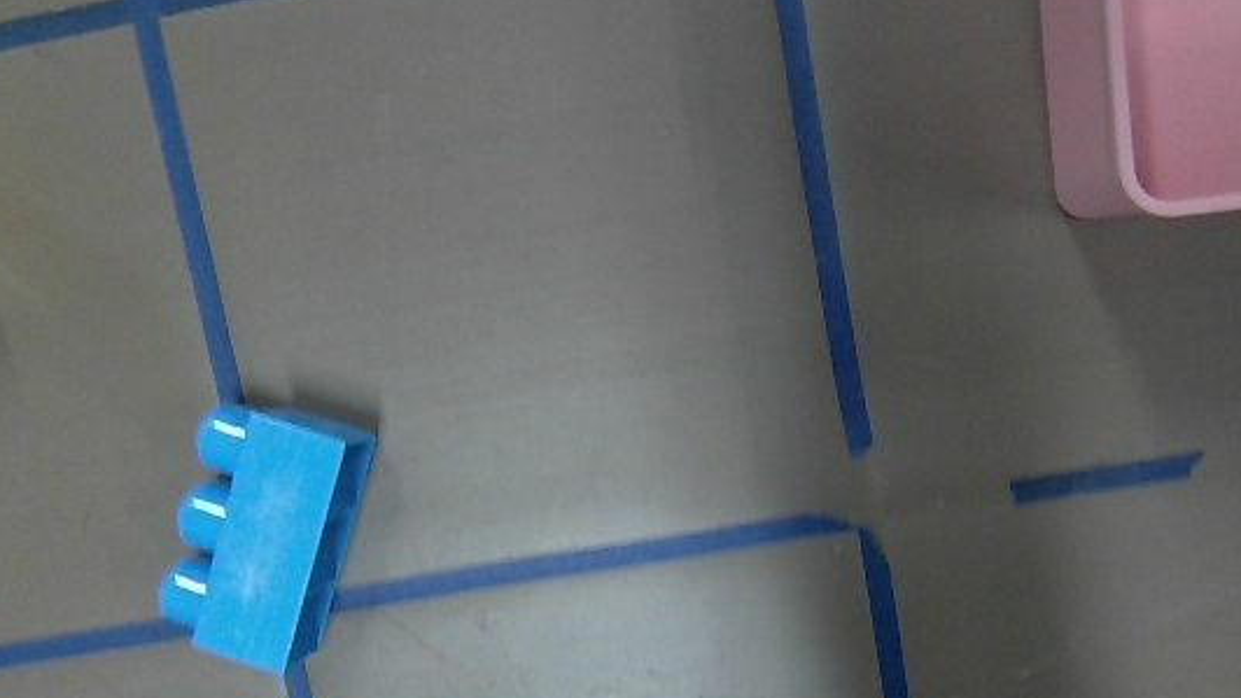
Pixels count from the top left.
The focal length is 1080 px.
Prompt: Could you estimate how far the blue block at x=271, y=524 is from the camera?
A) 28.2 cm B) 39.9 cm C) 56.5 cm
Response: B) 39.9 cm

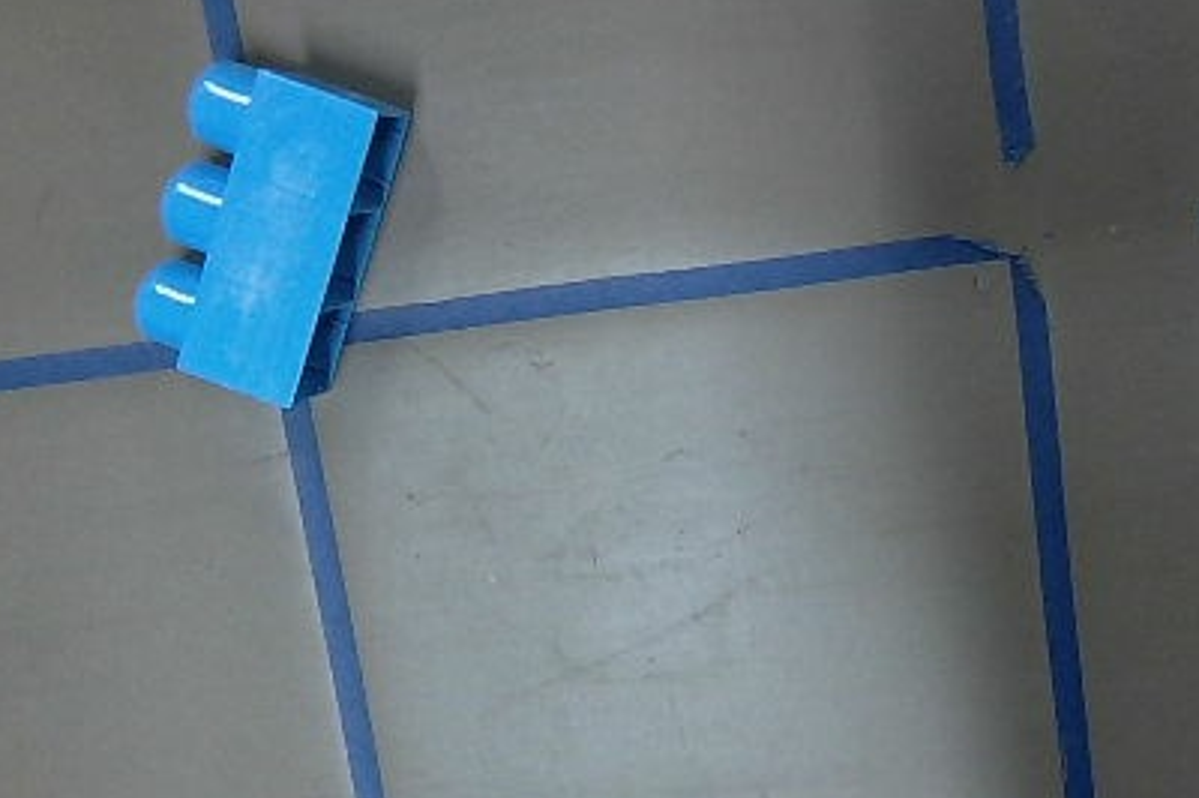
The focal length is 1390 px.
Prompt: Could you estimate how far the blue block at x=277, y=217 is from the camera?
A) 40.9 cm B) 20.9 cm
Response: A) 40.9 cm

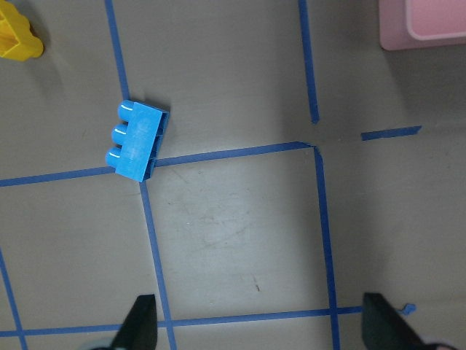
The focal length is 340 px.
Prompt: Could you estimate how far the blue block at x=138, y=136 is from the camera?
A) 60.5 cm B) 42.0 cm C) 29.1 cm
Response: B) 42.0 cm

